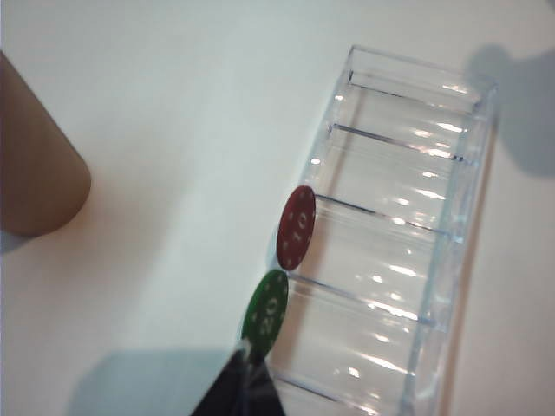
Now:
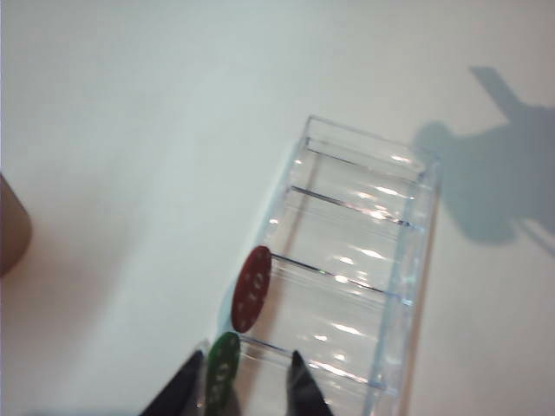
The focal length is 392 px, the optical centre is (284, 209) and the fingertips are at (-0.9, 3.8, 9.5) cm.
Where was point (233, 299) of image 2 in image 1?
[278, 238]
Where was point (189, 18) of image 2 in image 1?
out of view
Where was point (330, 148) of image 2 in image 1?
[376, 81]
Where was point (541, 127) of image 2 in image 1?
out of view
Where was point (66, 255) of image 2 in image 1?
[122, 199]
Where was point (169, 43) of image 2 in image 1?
out of view
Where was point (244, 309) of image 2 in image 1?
[290, 248]
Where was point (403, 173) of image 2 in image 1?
[456, 104]
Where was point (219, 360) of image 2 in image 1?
[268, 295]
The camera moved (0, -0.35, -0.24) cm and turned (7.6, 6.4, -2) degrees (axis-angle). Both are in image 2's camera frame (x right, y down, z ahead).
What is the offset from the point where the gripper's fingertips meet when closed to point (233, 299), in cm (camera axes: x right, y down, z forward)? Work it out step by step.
In image 1: (278, 238)
Lens distortion: small
Without the rotation = (278, 238) rotated by (-7.6, -6.4, 2) degrees = (231, 291)
Disparity in y = 291 - 299 = -8 px, too small to triangulate
Depth by eye: about 15.4 cm
Right of the camera = (x - centre x) * depth / focal length = (233 - 284) * 15.4 / 392 = -2.0 cm
Down from the camera = (y - centre y) * depth / focal length = (299 - 209) * 15.4 / 392 = 3.5 cm
From the fingertips = (right, down, depth) - fingertips = (-2.0, 3.5, 15.4) - (-0.9, 3.8, 9.5) = (-1.1, -0.3, 5.9) cm
Would closing now pinch that exact spot? no
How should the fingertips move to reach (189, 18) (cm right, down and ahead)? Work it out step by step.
In image 1: out of view, so can't triangulate
Depth by eye: about 28.8 cm
Right of the camera: about -6.9 cm
Down from the camera: about -13.9 cm
From the fingertips = (right, down, depth) - fingertips = (-6.9, -13.9, 28.8) - (-0.9, 3.8, 9.5) = (-6.0, -17.7, 19.3) cm
Would closing now pinch that exact spot? no
